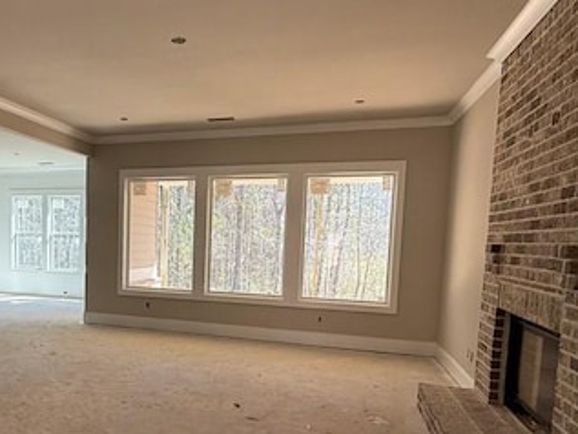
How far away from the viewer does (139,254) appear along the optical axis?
694cm

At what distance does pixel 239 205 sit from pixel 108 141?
2185mm

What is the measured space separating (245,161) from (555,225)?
425 centimetres

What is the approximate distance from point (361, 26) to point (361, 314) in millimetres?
3656

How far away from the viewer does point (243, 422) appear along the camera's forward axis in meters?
3.47

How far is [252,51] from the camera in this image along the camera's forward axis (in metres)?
4.07

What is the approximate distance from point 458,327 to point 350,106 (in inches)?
101

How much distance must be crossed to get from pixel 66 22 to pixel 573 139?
3.09 m

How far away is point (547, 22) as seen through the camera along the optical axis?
3.52 meters

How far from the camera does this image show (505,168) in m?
4.12

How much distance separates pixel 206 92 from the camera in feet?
16.7

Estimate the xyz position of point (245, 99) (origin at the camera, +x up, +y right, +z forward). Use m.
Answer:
(1.21, -0.53, 5.42)

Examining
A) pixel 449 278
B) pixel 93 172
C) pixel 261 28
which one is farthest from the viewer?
pixel 93 172

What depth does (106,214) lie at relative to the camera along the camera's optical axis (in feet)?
22.8

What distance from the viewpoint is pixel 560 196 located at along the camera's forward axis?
3.03 m

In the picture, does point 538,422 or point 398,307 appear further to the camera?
point 398,307

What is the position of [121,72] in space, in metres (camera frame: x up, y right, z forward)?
(1.29, -1.53, 4.36)

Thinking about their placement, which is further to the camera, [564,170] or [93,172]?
[93,172]

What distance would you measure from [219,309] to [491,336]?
365 cm

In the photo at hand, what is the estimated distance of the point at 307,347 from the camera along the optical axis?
20.7 feet

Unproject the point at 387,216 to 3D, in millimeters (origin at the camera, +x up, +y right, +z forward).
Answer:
(-36, 1092, 6481)

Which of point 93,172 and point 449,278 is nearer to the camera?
point 449,278

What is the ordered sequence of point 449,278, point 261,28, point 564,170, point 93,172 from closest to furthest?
point 564,170, point 261,28, point 449,278, point 93,172
